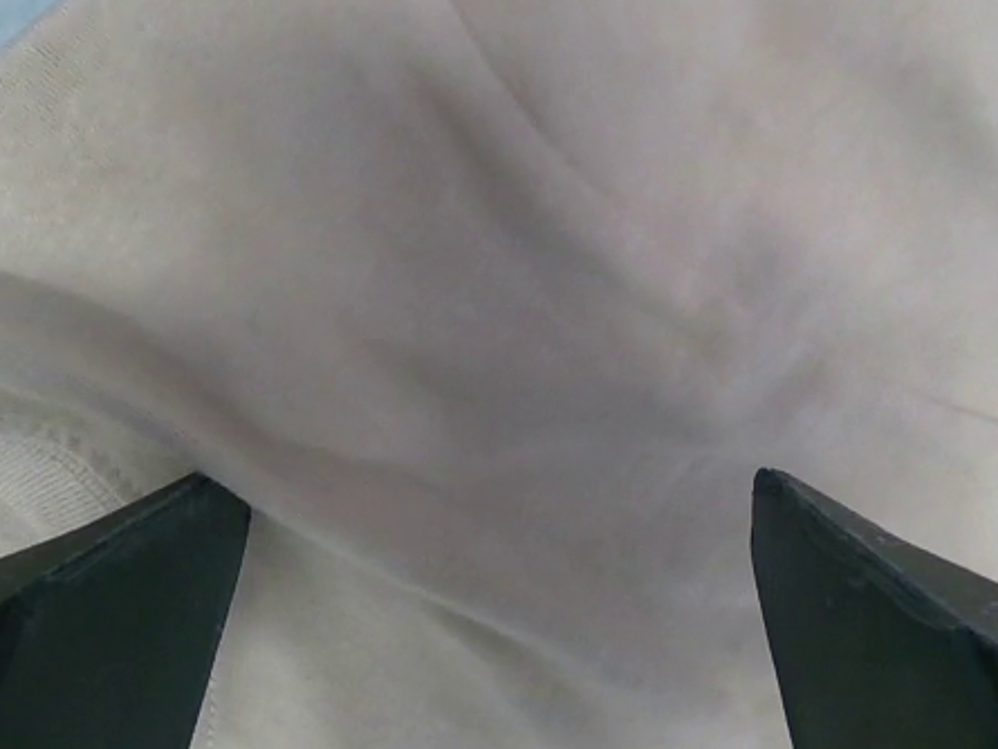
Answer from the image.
Operator: With 1.3 cm more along my pointing direction, would I still be short of the tan cloth near (481, 196)? Reply YES or NO.
Robot: YES.
